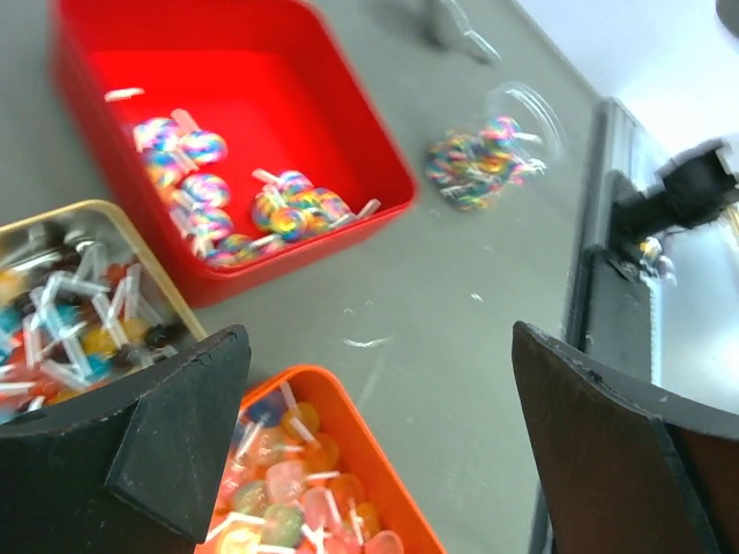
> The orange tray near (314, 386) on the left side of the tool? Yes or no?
yes
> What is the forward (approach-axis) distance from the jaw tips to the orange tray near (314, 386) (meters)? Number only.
0.039
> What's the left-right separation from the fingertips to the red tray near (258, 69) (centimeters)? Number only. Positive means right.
-10.1
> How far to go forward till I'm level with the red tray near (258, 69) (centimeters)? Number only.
28.7
